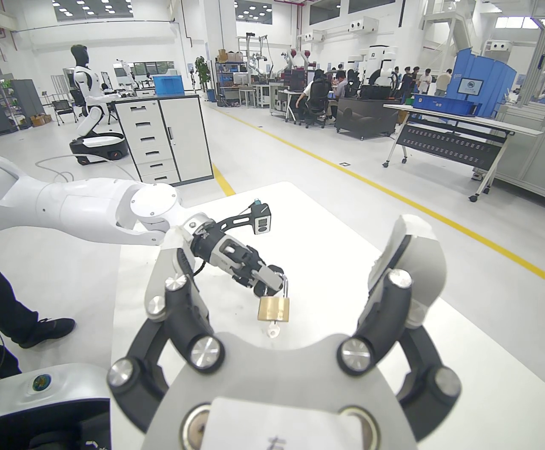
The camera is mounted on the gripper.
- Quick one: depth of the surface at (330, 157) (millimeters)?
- 3286mm.
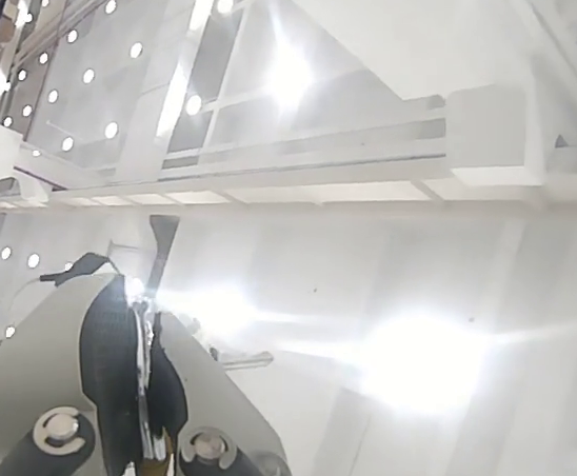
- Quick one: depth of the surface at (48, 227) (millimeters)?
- 7381mm.
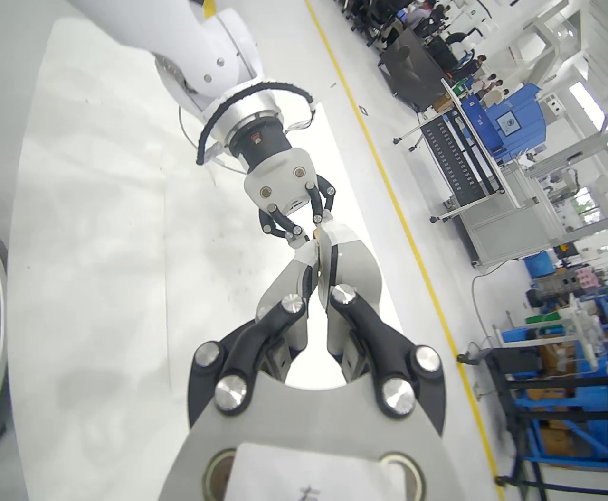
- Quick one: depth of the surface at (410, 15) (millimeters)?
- 3842mm.
